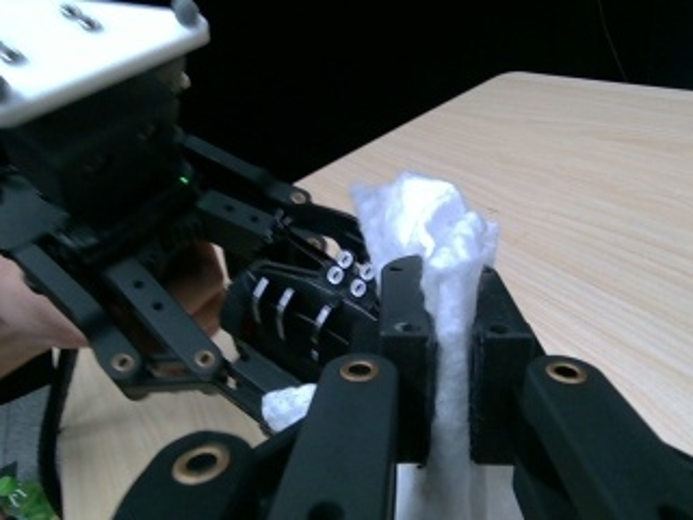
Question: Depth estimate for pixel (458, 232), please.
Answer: 3.8 in

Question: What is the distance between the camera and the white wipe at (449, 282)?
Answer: 3.4 in

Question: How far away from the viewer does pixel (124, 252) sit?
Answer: 6.3 in

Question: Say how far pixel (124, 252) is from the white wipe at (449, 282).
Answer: 4.6 in

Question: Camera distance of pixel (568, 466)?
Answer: 2.0 in

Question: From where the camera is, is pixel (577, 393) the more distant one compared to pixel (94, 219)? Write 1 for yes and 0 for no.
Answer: 0

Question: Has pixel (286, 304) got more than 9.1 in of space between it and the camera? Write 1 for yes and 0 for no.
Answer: 0

